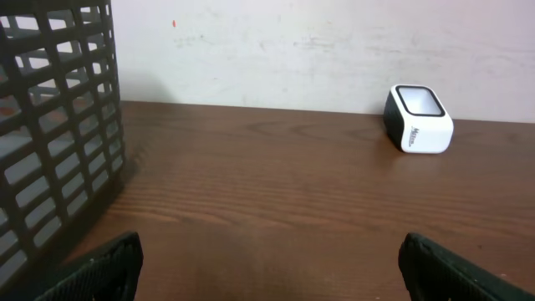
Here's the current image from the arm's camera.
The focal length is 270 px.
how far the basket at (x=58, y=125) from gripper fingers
22.2cm.
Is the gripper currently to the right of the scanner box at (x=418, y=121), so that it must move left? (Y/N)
N.
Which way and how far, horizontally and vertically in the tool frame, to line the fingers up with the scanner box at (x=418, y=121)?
Right: 25.0cm; down: 8.3cm.
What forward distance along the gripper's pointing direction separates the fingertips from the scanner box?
36.0cm.
